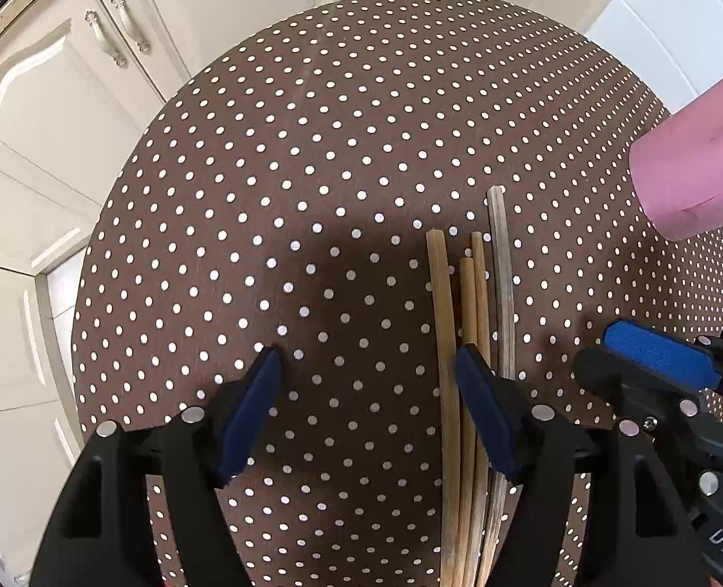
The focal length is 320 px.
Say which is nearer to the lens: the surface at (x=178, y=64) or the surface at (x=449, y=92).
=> The surface at (x=449, y=92).
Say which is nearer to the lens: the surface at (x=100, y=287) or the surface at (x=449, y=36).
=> The surface at (x=100, y=287).
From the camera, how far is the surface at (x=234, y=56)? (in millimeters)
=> 131 mm.
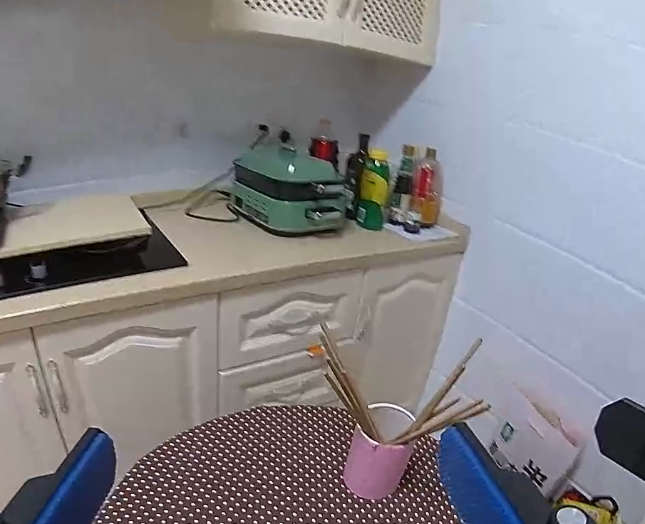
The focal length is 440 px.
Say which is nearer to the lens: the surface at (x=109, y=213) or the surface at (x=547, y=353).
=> The surface at (x=109, y=213).
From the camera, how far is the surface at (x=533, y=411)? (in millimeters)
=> 989 mm.
